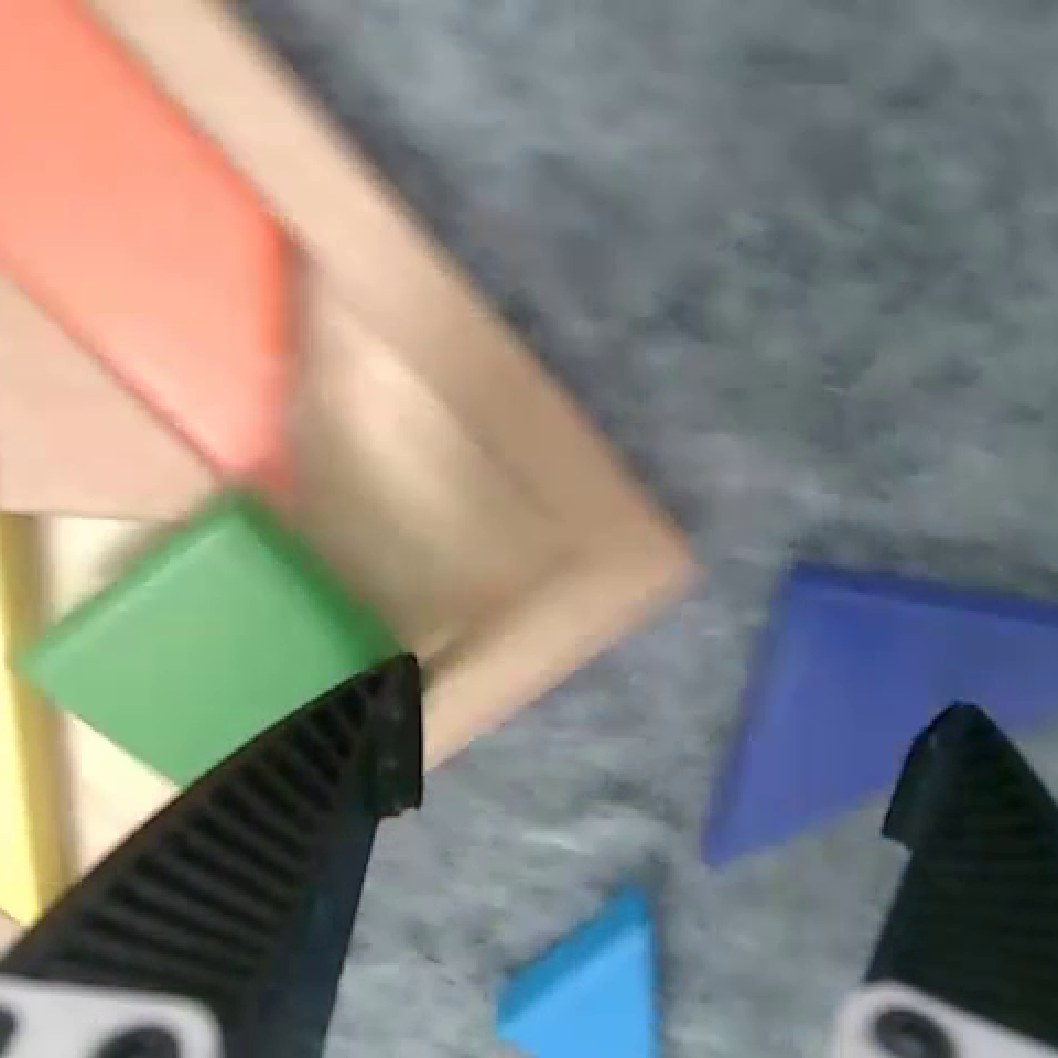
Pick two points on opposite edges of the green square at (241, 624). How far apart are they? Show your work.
Real size: about 3.6 cm
Edges: (106, 739), (318, 560)
Size in pixels = sqrt((318 - 106)^2 + (739 - 560)^2) = 277 px
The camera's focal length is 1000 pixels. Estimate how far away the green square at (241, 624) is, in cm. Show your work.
Depth = focal length * real size / size in pixels = 1000 * 3.6 / 277 = 13.0 cm
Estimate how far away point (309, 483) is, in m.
0.123
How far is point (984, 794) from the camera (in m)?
0.099
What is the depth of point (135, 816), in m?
0.149
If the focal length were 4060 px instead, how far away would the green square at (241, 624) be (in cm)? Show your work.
Depth = focal length * real size / size in pixels = 4060 * 3.6 / 277 = 52.8 cm
